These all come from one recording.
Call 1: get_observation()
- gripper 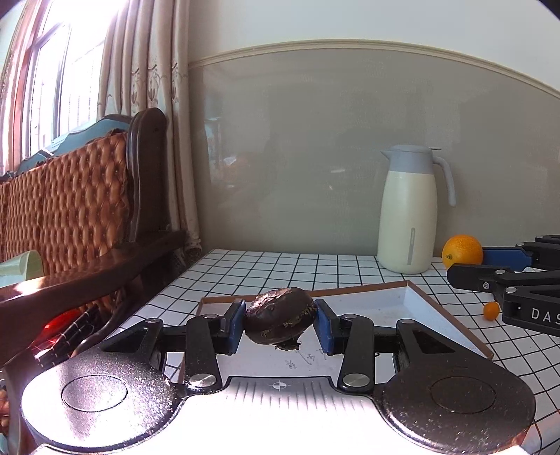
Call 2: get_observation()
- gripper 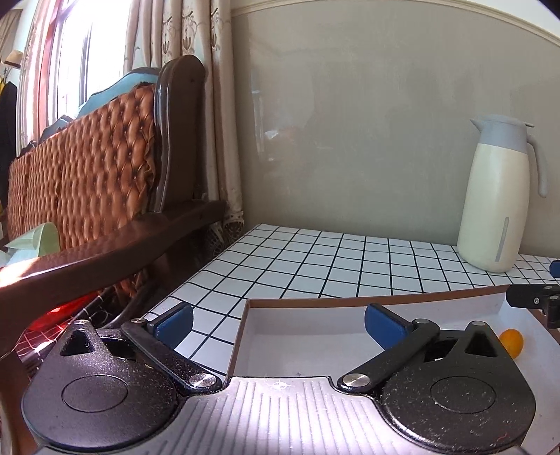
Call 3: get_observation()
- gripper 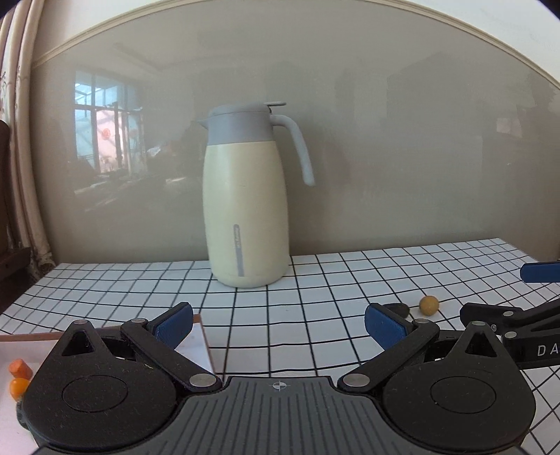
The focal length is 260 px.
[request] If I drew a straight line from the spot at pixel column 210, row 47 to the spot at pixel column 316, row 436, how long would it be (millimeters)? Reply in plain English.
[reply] Roughly 552 mm.
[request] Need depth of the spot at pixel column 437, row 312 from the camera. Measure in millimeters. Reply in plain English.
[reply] About 307 mm from the camera.
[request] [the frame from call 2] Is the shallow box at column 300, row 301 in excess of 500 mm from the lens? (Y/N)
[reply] N
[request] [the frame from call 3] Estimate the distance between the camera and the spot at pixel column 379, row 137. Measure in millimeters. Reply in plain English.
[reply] Somewhere near 460 mm.
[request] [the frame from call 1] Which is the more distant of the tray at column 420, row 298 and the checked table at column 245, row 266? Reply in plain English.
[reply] The checked table lies farther out.
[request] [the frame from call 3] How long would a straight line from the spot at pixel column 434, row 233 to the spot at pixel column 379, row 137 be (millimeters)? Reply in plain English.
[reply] The distance is about 258 mm.
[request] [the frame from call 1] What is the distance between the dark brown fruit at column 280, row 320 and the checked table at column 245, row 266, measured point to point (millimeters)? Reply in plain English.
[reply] I get 481 mm.
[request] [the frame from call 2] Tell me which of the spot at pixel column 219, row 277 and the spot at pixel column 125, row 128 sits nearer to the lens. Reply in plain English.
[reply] Should be the spot at pixel column 219, row 277.
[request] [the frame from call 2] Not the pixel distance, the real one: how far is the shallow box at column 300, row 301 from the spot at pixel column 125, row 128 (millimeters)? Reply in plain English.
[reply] 511 mm
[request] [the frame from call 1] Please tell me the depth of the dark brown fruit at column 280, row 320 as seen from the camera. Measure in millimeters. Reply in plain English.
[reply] Around 120 mm.
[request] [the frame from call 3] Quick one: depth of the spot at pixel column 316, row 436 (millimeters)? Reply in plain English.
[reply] It's about 43 mm away.
